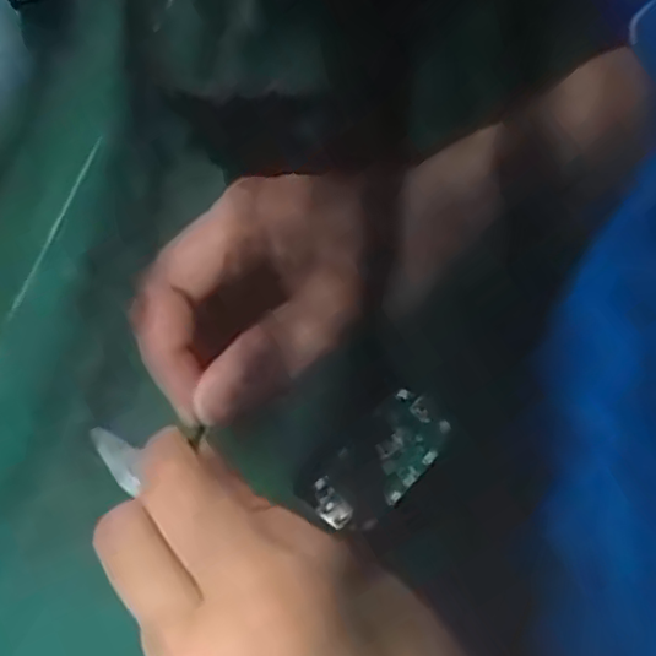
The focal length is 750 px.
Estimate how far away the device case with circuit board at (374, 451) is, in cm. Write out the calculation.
Edge pixels: (317, 520), (436, 407)
Actual span ~ 6.7 cm
Apparent span = sqrt((436 - 317)**2 + (520 - 407)**2) = 164 px
Distance = focal length * actual span / apparent span = 750 * 6.7 / 164 = 30.6 cm
